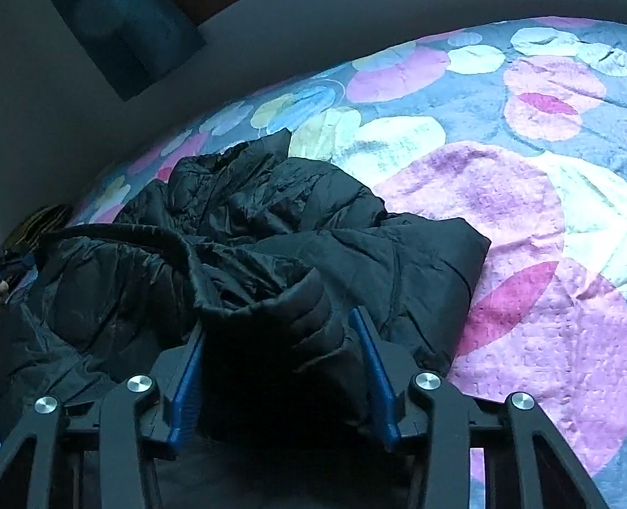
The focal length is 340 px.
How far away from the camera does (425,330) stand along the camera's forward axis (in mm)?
141

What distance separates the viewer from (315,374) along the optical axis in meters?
0.102

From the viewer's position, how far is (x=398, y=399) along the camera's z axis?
7.4 centimetres

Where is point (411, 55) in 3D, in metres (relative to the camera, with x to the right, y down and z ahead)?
(0.142, -0.272, 0.389)

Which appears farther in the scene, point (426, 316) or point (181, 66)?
point (181, 66)

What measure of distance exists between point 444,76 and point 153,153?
64.2 centimetres

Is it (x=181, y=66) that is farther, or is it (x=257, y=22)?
(x=181, y=66)

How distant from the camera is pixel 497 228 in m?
0.186

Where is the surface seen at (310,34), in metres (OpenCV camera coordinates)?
(0.003, -0.427, 0.550)

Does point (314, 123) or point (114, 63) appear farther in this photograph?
point (114, 63)

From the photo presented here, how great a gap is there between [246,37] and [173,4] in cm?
21.4

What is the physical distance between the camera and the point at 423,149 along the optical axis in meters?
0.263

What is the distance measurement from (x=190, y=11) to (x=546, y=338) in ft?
2.819

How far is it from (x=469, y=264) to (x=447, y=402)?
112 mm

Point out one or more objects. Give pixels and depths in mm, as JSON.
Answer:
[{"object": "jacket", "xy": [279, 218], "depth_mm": 258}]

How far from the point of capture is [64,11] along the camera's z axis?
19.17 inches

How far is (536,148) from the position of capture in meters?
0.203

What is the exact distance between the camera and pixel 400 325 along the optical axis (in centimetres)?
14.5
